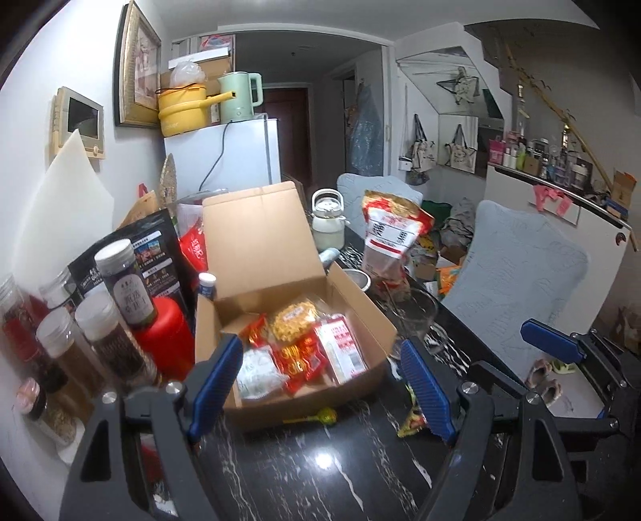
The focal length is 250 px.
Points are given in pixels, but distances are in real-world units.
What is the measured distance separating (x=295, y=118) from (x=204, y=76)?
3148 millimetres

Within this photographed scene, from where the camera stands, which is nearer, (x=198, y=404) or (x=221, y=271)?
(x=198, y=404)

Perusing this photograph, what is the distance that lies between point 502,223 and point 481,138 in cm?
226.5

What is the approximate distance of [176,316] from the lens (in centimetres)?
32.3

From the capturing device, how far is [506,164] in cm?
123.5

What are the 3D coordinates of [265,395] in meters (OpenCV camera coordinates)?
(-0.086, 0.200, 0.352)

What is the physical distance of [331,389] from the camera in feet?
0.950

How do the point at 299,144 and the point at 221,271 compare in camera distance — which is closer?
the point at 221,271

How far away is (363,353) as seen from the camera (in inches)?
15.85

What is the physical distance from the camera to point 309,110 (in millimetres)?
3327

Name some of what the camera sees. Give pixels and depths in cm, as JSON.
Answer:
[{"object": "red container", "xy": [164, 341], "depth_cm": 29.3}, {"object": "open cardboard box", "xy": [360, 316], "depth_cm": 39.1}, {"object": "lollipop", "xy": [324, 417], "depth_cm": 30.8}]

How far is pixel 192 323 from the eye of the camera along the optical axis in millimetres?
442

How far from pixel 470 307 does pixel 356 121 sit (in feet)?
6.701

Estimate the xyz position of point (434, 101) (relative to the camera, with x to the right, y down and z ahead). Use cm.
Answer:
(110.8, -163.6, 175.8)

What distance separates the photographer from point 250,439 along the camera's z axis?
0.292 m

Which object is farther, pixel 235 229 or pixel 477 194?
pixel 477 194

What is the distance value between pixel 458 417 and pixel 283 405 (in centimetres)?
26.4

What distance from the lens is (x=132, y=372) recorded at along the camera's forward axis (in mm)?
228
